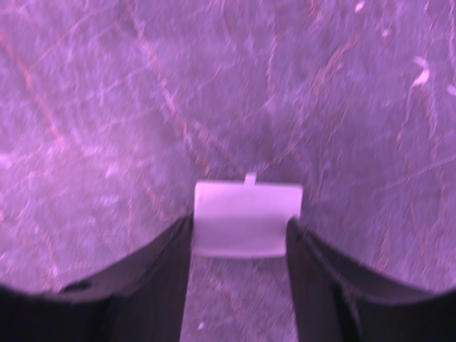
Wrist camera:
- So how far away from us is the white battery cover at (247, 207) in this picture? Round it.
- About 15 centimetres.
